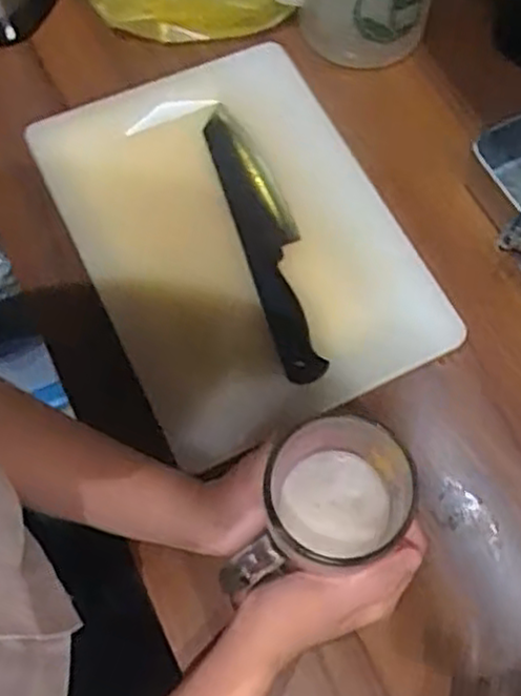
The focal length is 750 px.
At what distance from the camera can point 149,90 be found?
27.55 inches

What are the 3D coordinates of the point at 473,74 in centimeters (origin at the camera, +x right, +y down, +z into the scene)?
(22.7, -29.1, 77.1)

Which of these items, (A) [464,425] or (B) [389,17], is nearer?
(A) [464,425]

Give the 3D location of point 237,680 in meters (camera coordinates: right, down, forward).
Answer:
(-0.011, 0.175, 0.404)

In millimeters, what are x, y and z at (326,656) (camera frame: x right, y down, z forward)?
(45, 203, 502)

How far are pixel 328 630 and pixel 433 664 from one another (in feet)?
0.436

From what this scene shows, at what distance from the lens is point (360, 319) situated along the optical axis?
57.6cm

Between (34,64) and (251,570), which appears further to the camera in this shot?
(34,64)

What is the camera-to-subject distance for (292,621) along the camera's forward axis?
40.7 centimetres

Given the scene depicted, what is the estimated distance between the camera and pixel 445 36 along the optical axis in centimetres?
77.5

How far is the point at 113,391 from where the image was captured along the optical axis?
597mm

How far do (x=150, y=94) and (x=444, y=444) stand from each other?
1.364 ft

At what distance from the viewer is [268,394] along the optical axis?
1.868 ft

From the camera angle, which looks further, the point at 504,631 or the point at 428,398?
the point at 428,398

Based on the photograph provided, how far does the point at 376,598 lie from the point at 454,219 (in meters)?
0.365

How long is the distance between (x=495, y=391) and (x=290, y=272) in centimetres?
18.9

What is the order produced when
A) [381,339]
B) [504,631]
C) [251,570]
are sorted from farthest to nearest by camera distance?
[381,339] → [504,631] → [251,570]

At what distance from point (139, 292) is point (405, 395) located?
0.749ft

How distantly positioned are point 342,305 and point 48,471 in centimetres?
25.1

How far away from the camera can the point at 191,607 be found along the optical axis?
52.4cm

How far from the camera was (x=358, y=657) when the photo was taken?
49.9cm

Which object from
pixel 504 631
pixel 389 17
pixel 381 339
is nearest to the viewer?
pixel 504 631

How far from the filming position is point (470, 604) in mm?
513
